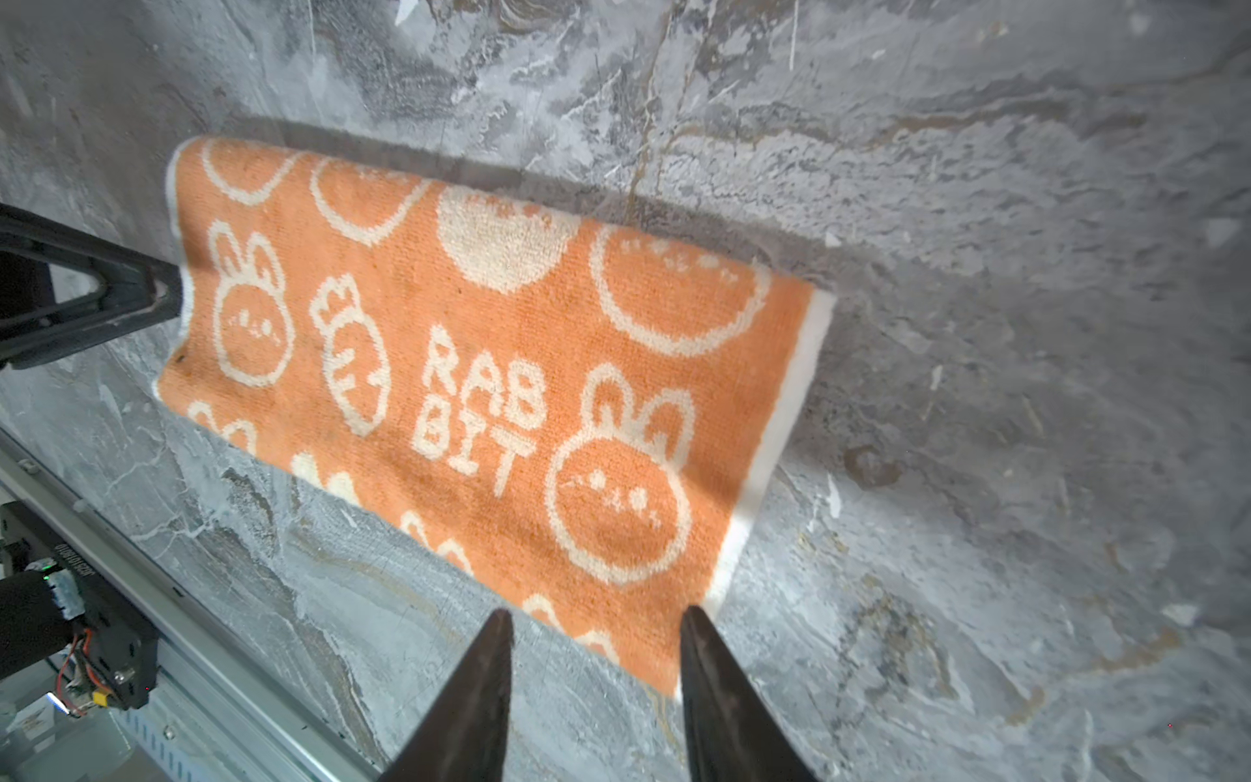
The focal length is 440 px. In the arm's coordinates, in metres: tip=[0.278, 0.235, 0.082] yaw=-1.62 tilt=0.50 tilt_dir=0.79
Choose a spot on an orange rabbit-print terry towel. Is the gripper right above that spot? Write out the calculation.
Orange rabbit-print terry towel: at (536, 378)
Going straight down, the gripper lands at: (648, 533)
Error right in the image ~ -0.038 m
Error up in the image ~ 0.045 m
Image right, in the arm's axes = (cos(yaw), sin(yaw)) = (cos(-1.62), sin(-1.62)) = (-0.049, -0.999)
Image up, in the arm's axes = (-sin(yaw), cos(yaw)) = (0.999, -0.049)
Move = error right * image right + error up * image up = -0.038 * (-0.049, -0.999) + 0.045 * (0.999, -0.049) = (0.047, 0.036) m
Target = tip + move = (0.278, 0.235) + (0.047, 0.036) = (0.325, 0.271) m
Distance to move = sqrt(0.047**2 + 0.036**2) = 0.059 m
Lined up (within 0.02 m)? 0.059 >= 0.02, so no
